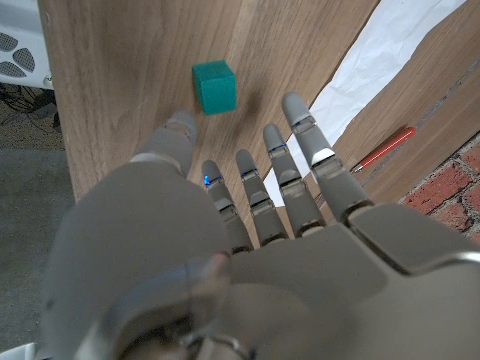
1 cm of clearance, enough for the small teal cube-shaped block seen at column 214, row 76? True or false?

False.

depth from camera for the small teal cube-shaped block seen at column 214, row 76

15.4 cm.

